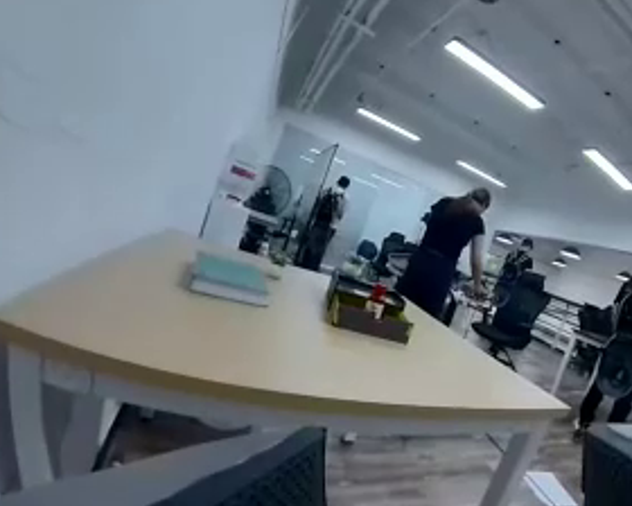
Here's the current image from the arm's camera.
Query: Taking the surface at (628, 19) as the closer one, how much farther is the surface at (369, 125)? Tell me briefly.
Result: About 4.28m.
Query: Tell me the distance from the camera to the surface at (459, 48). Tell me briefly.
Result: 2.66m, roughly.
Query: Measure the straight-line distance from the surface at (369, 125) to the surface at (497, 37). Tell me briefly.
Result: ~2.87m
